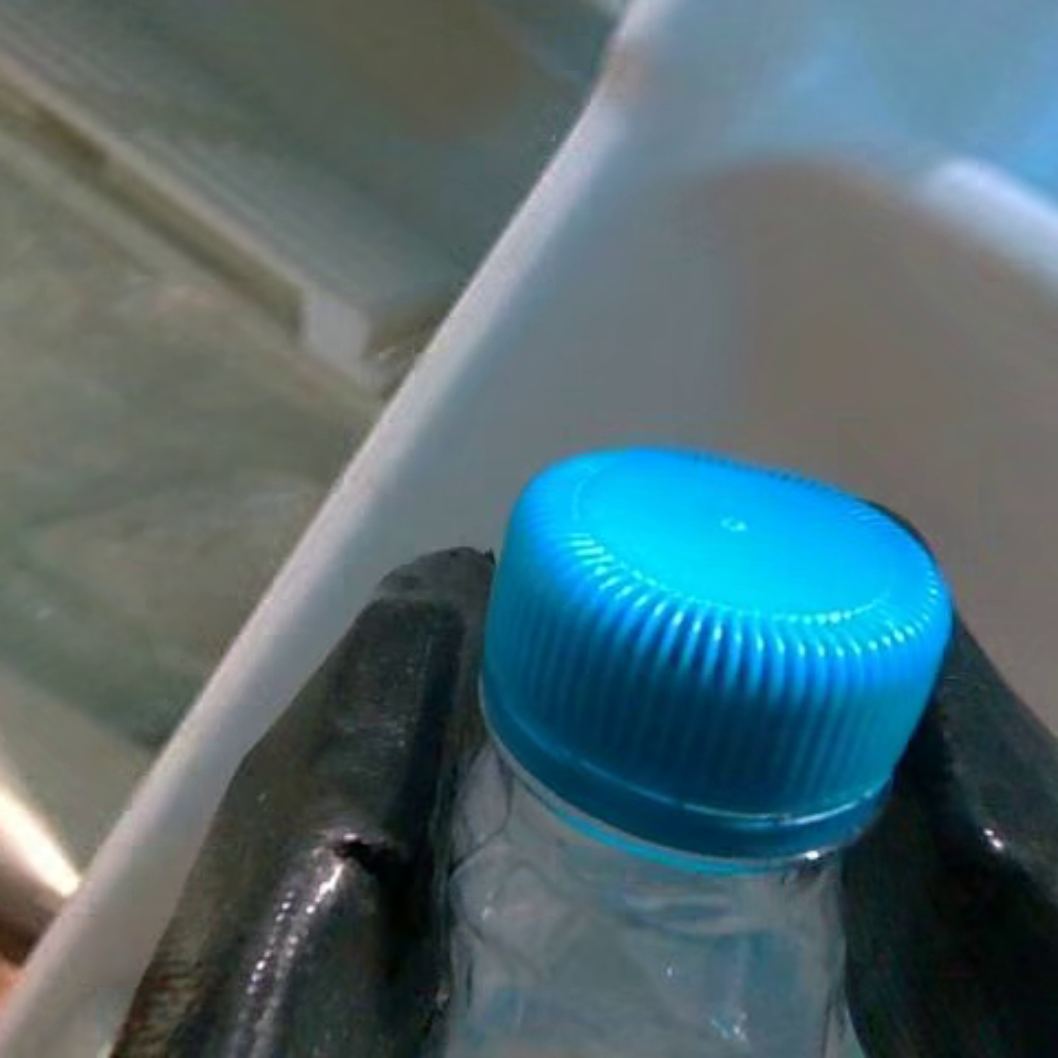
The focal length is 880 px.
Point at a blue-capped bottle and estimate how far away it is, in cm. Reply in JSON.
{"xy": [719, 633], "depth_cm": 5.6}
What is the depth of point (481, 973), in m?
0.07
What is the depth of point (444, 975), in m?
0.07
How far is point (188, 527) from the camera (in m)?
0.39
